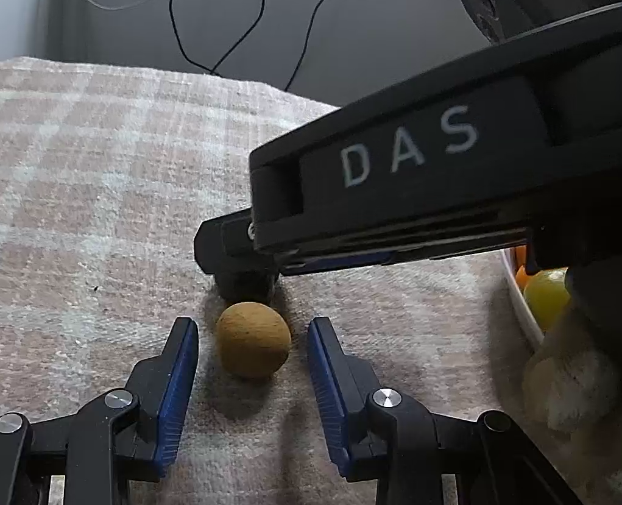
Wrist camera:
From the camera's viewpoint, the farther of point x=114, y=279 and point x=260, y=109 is point x=260, y=109.
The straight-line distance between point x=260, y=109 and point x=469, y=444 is 23.5 cm.
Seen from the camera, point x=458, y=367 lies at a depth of 16.6 cm.
